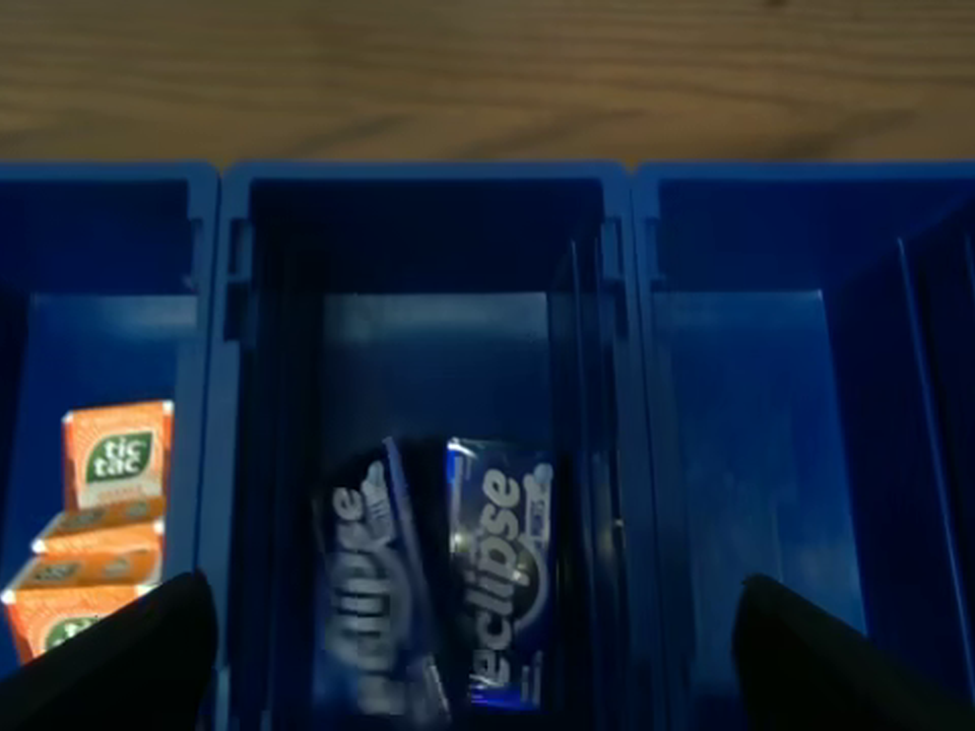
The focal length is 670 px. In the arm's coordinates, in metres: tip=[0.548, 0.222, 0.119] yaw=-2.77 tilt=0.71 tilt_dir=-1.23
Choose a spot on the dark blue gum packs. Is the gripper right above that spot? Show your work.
Dark blue gum packs: at (498, 537)
Spot straight below the gripper: (475, 546)
Offset right in the picture ≈ 0.006 m
Offset up in the picture ≈ 0.003 m
Picture right, in the arm's axes = (cos(yaw), sin(yaw)) = (cos(-2.77), sin(-2.77)) = (-0.932, -0.363)
Picture up, in the arm's axes = (-sin(yaw), cos(yaw)) = (0.363, -0.932)
Move = offset right × picture right + offset up × picture up = 0.006 × (-0.932, -0.363) + 0.003 × (0.363, -0.932) = (-0.005, -0.005) m
Target = tip + move = (0.548, 0.222) + (-0.005, -0.005) = (0.543, 0.217) m
Distance to move = √((-0.005)² + (-0.005)²) = 0.007 m
Lined up (within 0.02 m)? 0.007 < 0.02, so yes
